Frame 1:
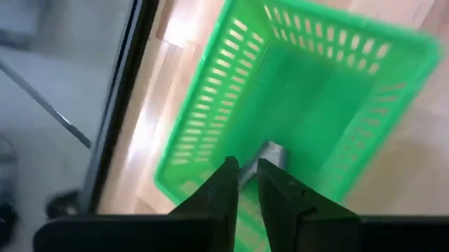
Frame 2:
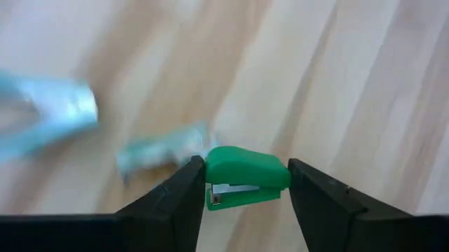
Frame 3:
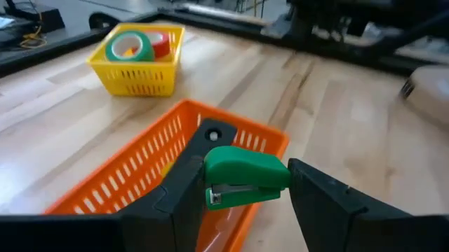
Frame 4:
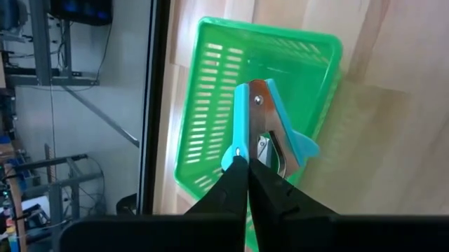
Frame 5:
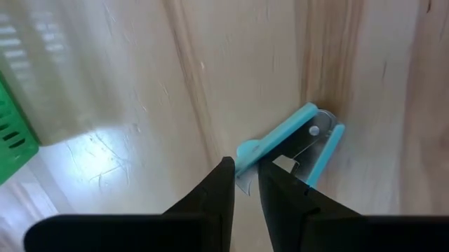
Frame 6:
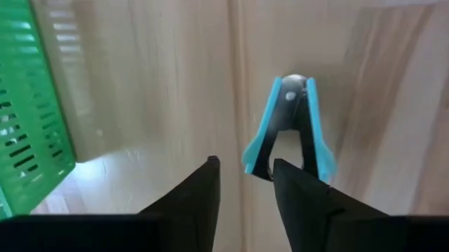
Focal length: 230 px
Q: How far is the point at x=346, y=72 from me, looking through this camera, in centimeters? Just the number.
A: 13.7
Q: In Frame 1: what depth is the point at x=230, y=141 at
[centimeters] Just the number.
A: 23.9
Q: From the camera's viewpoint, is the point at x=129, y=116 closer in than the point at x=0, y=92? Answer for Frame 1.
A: yes
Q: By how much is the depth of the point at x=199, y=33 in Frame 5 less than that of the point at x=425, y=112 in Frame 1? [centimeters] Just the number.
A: 4.4
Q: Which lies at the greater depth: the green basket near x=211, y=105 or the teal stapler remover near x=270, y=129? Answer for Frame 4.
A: green basket
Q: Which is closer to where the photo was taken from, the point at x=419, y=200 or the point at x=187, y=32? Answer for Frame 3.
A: point at x=419, y=200
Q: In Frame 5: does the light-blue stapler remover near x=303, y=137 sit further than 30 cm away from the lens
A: no
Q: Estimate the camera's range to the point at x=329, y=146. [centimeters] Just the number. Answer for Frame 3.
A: 29.0
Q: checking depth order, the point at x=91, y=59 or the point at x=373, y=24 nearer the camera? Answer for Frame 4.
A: point at x=373, y=24
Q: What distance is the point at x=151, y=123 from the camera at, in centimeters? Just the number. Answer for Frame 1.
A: 30.8
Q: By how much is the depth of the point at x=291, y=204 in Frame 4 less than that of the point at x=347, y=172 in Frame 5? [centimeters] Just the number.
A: 7.4
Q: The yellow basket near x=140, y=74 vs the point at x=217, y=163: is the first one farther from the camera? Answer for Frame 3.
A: yes
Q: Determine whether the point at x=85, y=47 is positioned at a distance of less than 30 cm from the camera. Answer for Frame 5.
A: yes
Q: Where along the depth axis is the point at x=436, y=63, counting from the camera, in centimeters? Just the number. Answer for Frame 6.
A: 12.5
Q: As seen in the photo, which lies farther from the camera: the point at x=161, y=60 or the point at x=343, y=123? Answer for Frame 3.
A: point at x=161, y=60
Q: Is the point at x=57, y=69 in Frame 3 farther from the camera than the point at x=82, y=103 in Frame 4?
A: no
